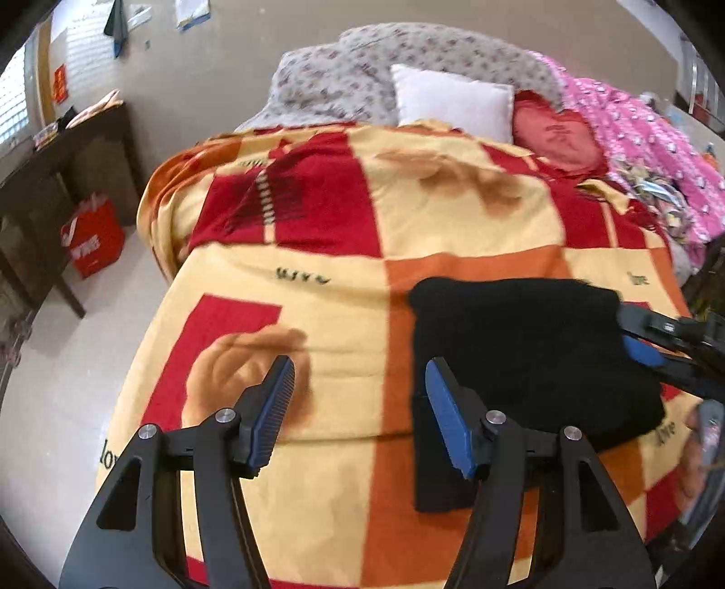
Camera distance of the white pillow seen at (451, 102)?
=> ~64.2 centimetres.
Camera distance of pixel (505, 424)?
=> ~7.1 centimetres.
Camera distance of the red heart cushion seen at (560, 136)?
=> ~63.9 centimetres.
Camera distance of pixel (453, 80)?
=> ~64.6 centimetres.
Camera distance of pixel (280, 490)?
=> ~14.4 centimetres.
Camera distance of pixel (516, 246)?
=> ~29.6 centimetres.
